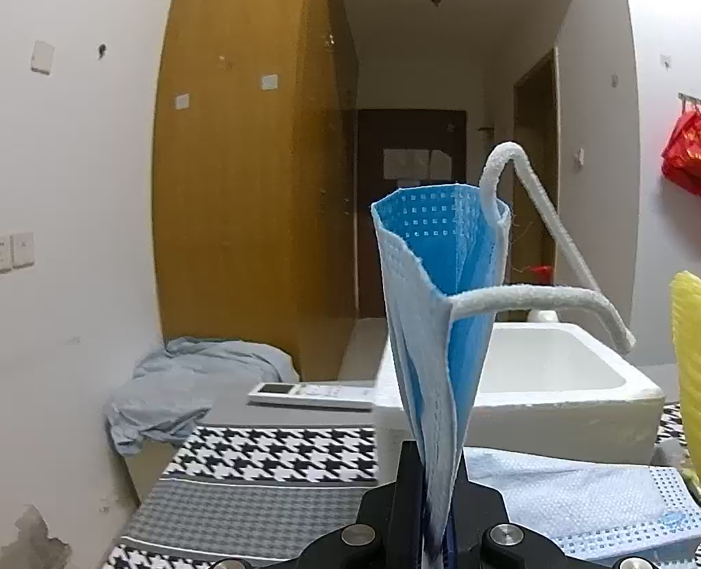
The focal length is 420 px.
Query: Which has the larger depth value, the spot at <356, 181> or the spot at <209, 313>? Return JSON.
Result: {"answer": "spot at <356, 181>"}
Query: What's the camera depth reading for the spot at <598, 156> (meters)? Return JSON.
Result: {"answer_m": 1.59}
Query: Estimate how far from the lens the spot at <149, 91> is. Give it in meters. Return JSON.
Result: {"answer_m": 1.42}
